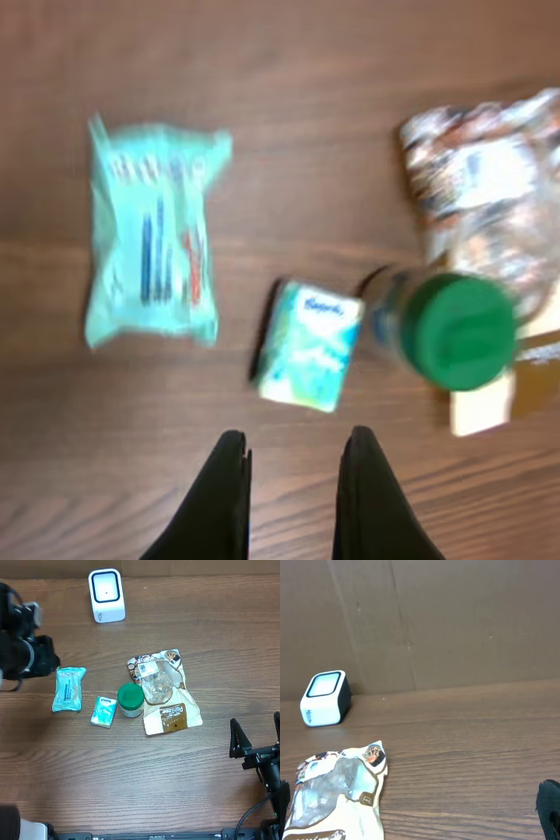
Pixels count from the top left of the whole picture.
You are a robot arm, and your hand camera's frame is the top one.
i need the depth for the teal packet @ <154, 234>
289 millimeters
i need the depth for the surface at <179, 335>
324 millimeters
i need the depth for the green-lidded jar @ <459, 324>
282 millimeters
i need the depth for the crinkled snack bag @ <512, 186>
343 millimeters
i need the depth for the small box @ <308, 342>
316 millimeters
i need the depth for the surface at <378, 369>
366 millimeters
